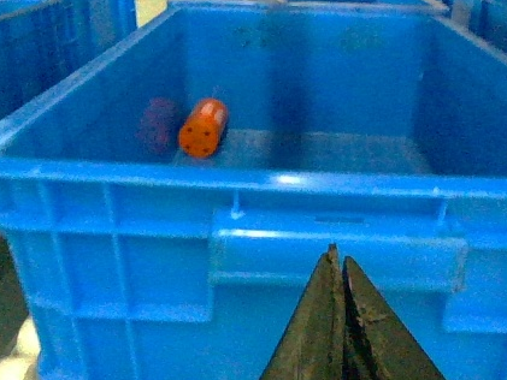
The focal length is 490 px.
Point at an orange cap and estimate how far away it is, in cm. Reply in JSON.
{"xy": [201, 131], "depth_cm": 54.2}
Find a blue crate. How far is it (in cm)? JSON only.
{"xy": [490, 197], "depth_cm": 18.9}
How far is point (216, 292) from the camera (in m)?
0.22
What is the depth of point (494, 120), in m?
0.39
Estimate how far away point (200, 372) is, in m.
0.25
